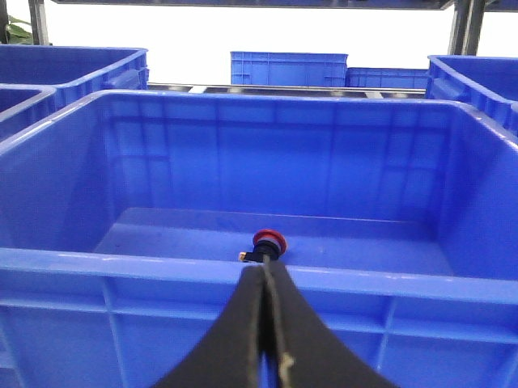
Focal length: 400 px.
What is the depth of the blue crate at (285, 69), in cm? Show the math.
Real span ~ 42.1 cm
Opposite edges: (231, 68), (345, 70)
Apparent span = sqrt((345 - 231)**2 + (70 - 68)**2) = 114 px
Distance = focal length * real span / apparent span = 400 * 42.1 / 114 = 147.7 cm
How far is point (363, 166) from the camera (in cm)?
49.0
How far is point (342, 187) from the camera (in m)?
0.505
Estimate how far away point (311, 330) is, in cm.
7.8
